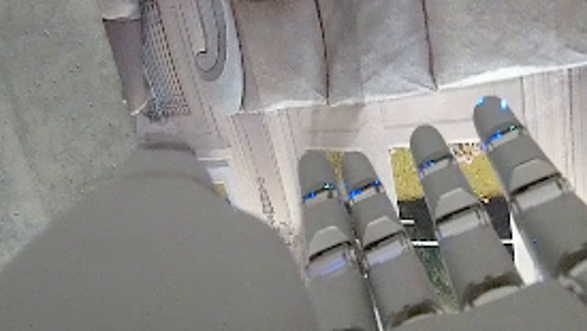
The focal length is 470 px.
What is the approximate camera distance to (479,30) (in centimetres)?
52.4

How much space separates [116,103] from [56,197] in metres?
0.200

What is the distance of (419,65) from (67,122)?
2.166 ft

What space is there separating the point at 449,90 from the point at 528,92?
9.0cm

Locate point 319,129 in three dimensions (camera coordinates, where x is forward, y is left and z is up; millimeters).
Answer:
(746, -44, 51)

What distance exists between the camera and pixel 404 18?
0.570 m

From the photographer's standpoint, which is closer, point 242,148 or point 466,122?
point 466,122

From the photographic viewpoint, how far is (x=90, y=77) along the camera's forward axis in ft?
3.118

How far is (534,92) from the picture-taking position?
0.512 m

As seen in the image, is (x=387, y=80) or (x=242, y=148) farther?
(x=242, y=148)

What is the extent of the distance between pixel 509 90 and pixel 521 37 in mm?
55

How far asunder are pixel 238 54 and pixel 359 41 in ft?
0.818

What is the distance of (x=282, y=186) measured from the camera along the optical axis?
0.846 meters

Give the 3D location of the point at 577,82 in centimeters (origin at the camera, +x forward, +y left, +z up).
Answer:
(48.5, -30.7, 8.3)

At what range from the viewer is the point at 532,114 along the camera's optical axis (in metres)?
0.520

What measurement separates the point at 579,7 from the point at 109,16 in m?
0.741

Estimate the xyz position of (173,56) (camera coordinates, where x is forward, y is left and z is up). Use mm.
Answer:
(865, 201, 172)

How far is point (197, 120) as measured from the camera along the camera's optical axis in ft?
2.922

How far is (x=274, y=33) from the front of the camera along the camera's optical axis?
76.0 centimetres

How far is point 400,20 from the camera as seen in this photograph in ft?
1.884
